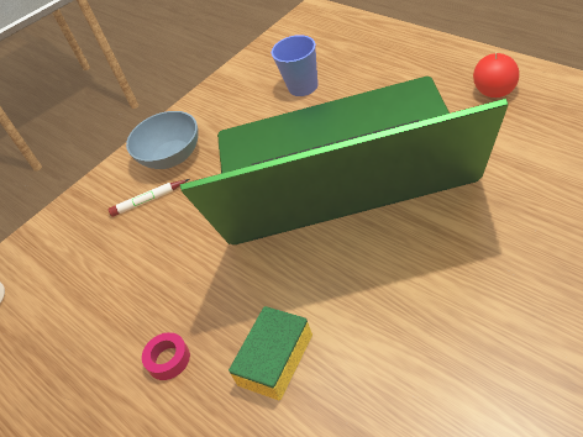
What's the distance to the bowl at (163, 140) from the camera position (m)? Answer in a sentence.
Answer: I'd estimate 1.103 m.
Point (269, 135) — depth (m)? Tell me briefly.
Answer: 1.047 m, roughly.
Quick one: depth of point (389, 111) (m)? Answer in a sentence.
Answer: Point (389, 111) sits about 1.021 m away.
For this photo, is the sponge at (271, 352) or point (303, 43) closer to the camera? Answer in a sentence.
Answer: That's the sponge at (271, 352).
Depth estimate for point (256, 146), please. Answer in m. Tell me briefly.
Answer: Looks like 1.036 m.
